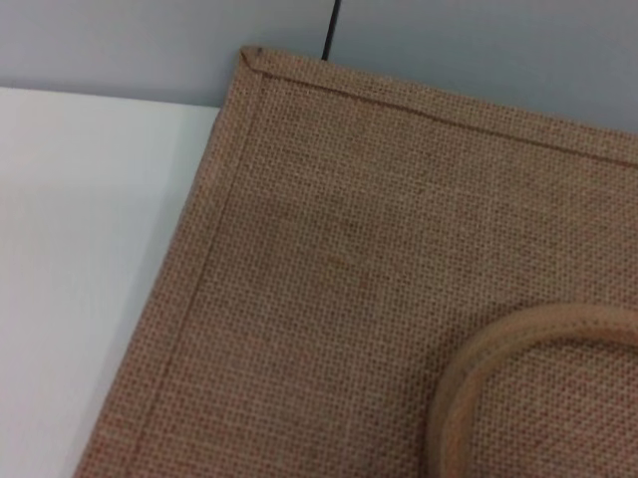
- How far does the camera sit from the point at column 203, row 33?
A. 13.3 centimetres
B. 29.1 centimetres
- B
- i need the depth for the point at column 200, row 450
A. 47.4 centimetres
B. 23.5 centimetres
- B
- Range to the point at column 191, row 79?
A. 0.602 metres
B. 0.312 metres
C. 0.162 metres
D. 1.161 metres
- B
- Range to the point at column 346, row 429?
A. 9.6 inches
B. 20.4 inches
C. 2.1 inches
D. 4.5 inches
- A
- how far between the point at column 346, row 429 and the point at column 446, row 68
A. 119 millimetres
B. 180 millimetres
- B
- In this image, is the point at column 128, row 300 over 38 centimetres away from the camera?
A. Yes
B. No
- B
